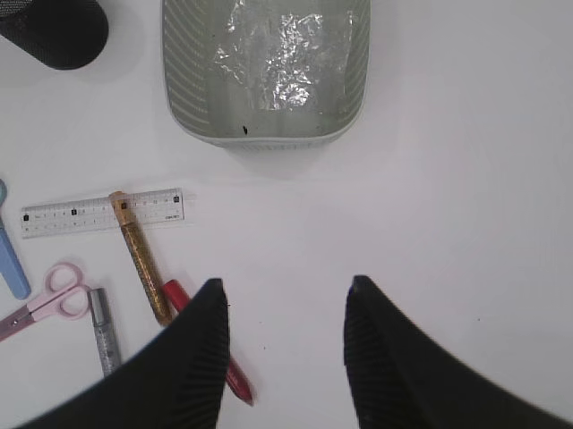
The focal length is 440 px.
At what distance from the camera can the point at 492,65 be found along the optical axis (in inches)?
16.11

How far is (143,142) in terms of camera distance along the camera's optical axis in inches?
16.57

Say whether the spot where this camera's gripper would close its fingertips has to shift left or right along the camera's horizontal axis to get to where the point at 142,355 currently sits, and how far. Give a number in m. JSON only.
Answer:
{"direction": "left", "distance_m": 0.025}

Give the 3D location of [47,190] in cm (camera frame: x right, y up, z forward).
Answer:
(-23.0, 0.7, 42.2)

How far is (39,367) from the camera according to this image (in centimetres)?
40.7

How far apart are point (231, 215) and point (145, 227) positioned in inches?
3.20

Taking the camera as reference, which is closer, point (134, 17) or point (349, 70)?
point (349, 70)

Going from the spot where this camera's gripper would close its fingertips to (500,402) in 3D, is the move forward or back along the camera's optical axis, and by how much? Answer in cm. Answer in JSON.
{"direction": "back", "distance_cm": 5.6}

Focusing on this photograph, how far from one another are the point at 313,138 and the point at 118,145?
0.676 feet

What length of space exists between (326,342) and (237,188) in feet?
0.533

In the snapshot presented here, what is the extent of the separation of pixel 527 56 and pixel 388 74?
5.03 inches

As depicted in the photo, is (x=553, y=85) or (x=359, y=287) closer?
(x=359, y=287)

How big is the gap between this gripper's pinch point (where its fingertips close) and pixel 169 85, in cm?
25.9

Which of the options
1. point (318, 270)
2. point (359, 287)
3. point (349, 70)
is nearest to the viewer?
point (359, 287)

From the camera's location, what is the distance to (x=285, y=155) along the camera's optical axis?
16.25 inches

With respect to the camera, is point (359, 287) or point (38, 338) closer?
point (359, 287)

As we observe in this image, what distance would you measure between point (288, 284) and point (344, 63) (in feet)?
0.663

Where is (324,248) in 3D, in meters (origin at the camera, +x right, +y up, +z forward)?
(0.033, -0.046, 0.403)

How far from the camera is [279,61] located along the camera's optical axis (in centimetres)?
40.7

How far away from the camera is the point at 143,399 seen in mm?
66

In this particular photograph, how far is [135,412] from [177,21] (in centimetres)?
35.2

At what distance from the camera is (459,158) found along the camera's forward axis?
0.404 m

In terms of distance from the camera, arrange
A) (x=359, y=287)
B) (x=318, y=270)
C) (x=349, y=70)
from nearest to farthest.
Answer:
1. (x=359, y=287)
2. (x=349, y=70)
3. (x=318, y=270)

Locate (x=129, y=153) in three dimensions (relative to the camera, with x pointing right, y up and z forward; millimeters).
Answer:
(-152, 43, 421)

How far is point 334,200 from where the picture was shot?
1.333 feet

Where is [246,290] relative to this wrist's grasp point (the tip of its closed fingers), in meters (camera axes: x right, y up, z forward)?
(-0.037, -0.060, 0.282)

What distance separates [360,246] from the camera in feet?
1.316
